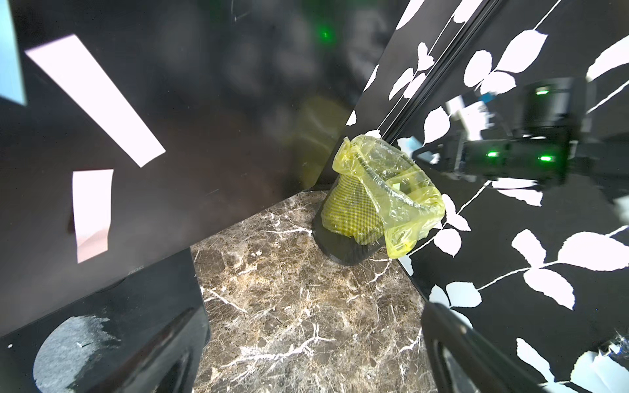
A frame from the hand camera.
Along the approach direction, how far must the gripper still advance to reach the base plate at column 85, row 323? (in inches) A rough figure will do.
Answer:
5 in.
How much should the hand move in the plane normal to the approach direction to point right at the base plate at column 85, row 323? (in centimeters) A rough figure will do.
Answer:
Left: 32 cm; down: 21 cm.
